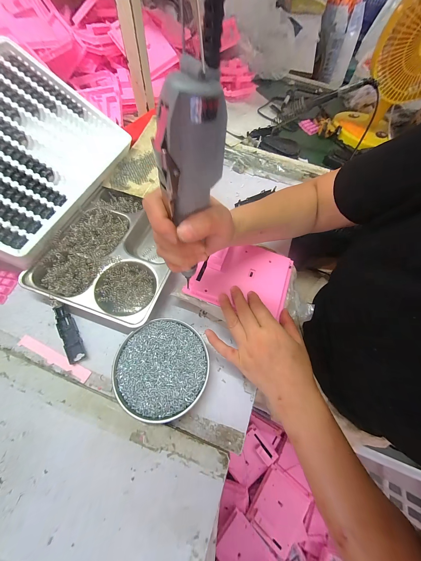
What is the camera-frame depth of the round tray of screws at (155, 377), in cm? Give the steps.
Edge pixels: (161, 318), (161, 423)
Real span across the line of sight ≈ 15.7 cm
Span in the image = 423 - 318 = 105 px
Focal length ≈ 200 px
Depth = focal length × real span / span in the image = 200 × 15.7 / 105 = 29.9 cm
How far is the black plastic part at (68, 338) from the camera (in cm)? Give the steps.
Edge pixels: (58, 304), (78, 363)
Real span across the line of sight ≈ 9.9 cm
Span in the image = √((78 - 58)² + (363 - 304)²) = 62 px
Depth = focal length × real span / span in the image = 200 × 9.9 / 62 = 31.9 cm
